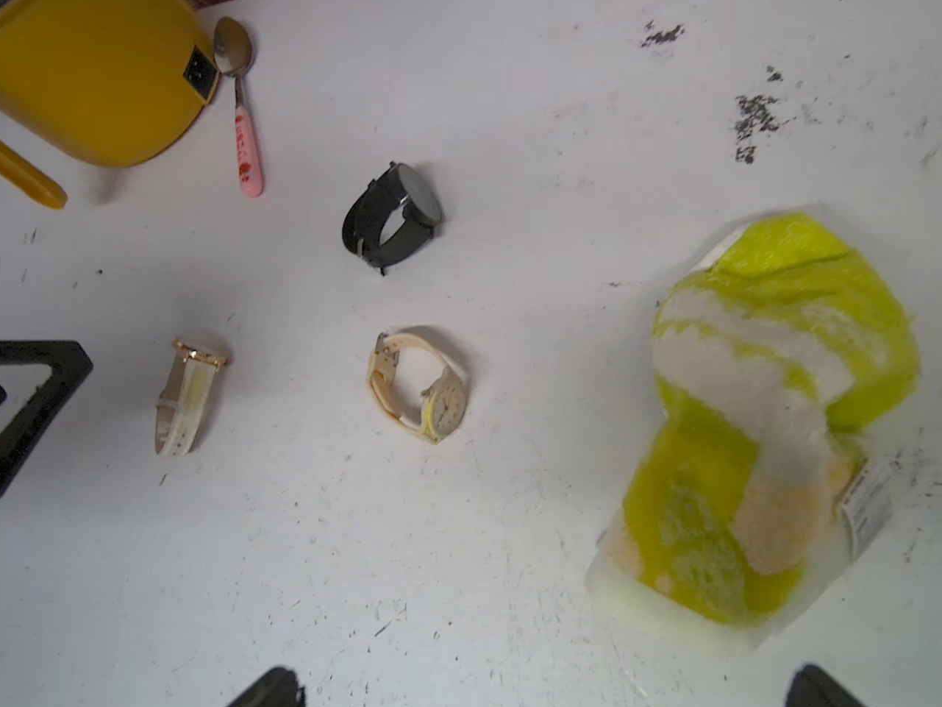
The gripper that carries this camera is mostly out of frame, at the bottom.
(1) What's the fingertip-to-target distance if the target is the cream watch near (446, 402)? Use cm. Return JSON.
Solution: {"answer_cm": 20.0}
(2) Give the straight-line distance between the yellow-green cloth near (759, 432) and the tool tip. Use cm. Return JSON.
Solution: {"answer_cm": 9.0}
